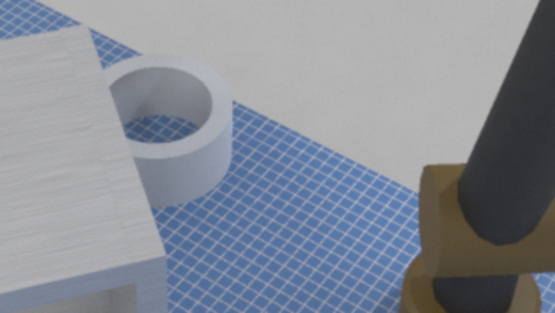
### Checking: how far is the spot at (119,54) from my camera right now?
975 mm

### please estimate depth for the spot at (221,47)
2271 mm

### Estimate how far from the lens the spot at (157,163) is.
838 mm

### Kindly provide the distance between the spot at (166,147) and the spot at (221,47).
1442 mm

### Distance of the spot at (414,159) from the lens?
2097 mm

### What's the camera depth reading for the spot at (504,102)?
599 mm

